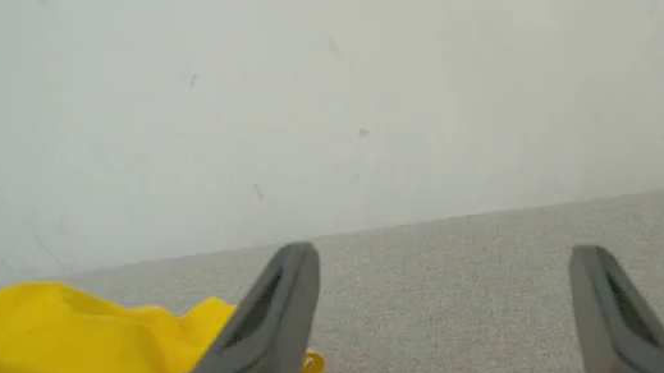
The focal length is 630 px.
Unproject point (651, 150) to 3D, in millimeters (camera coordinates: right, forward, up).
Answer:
(317, 589, 36)

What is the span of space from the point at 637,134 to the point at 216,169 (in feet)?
1.413

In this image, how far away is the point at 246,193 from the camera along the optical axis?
695 millimetres

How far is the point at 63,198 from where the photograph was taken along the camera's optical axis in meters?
0.740

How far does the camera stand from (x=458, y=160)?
2.079 feet

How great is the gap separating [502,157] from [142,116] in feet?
1.194

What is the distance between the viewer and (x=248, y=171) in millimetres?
684

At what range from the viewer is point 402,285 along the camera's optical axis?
0.410m

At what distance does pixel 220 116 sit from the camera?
2.171ft

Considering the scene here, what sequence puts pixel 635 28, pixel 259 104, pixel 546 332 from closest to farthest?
pixel 546 332, pixel 635 28, pixel 259 104

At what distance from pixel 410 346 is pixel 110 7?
0.459 m

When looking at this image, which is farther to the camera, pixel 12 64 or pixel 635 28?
pixel 12 64

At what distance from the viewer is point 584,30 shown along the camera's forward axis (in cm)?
55.4

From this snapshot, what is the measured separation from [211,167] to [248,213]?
62 mm

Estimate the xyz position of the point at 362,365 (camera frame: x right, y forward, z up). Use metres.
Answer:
(0.016, 0.339, -0.095)

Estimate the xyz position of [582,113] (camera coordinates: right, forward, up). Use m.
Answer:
(0.243, 0.587, 0.072)

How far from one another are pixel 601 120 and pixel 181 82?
1.359 feet

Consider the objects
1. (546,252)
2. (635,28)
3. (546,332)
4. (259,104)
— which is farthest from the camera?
(259,104)

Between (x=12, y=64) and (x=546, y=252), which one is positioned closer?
(x=546, y=252)

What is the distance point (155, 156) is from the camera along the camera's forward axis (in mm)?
696

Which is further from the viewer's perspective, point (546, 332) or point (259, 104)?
point (259, 104)

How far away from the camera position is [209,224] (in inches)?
28.34

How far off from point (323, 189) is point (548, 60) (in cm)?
26.5
